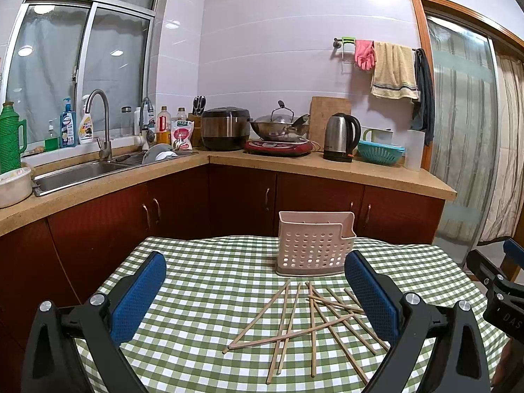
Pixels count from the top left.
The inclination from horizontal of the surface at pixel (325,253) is 88 deg.
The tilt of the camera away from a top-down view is 71 deg.
